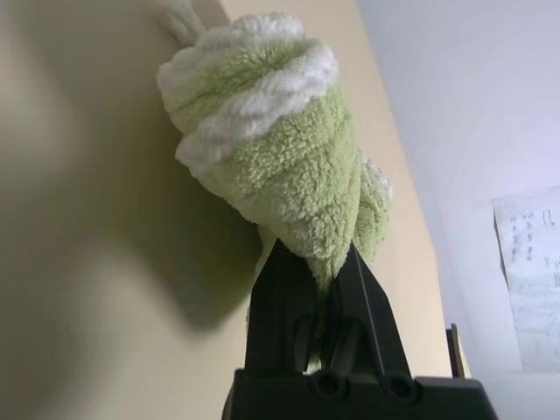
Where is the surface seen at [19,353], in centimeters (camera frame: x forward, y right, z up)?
(9.3, -7.1, -3.8)

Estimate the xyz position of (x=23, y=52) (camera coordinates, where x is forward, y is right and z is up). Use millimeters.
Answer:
(110, -83, 52)

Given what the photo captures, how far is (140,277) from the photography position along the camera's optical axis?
131mm

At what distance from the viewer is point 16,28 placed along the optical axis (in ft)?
0.361

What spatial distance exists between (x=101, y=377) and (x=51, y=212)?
2.17 inches

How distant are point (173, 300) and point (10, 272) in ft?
0.196

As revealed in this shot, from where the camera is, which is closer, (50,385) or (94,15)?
(50,385)

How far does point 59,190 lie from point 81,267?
0.026 m

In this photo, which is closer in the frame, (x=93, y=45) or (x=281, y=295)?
(x=281, y=295)

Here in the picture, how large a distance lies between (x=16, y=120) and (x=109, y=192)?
0.116 feet

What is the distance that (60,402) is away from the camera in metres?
0.099

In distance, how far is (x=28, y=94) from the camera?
10.9 centimetres

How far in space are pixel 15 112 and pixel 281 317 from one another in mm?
101

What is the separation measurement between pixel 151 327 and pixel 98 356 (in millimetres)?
22

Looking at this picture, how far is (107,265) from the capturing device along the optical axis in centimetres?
12.0

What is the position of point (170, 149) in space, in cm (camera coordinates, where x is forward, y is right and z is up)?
(16.0, -5.1, 2.9)

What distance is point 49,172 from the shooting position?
0.360 ft

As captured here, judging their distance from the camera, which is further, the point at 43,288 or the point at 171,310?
the point at 171,310

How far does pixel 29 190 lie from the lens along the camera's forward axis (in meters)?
0.104

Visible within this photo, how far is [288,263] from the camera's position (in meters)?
0.093

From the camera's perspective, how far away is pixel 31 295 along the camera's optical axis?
0.323 ft
